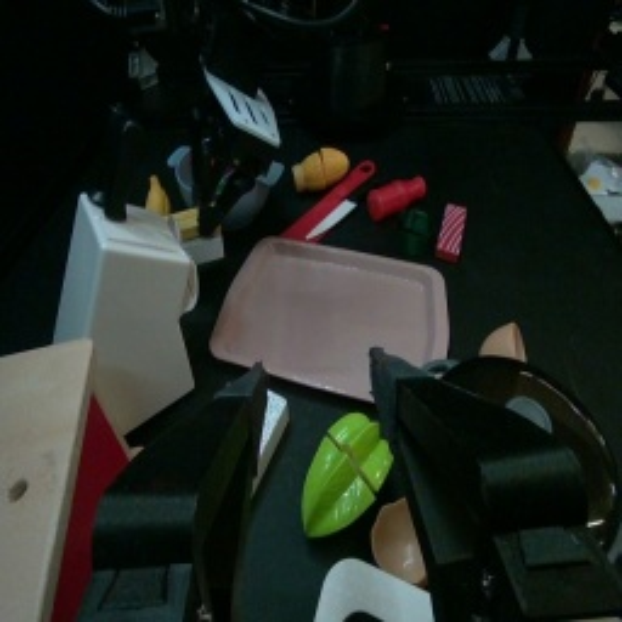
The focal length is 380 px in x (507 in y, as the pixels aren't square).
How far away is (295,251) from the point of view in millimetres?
496

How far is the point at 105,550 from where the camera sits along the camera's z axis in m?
0.068

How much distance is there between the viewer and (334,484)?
0.921ft

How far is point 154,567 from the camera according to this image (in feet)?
0.225

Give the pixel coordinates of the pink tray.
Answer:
[338, 319]

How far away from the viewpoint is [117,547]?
0.068 meters

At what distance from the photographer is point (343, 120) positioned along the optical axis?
0.699 m
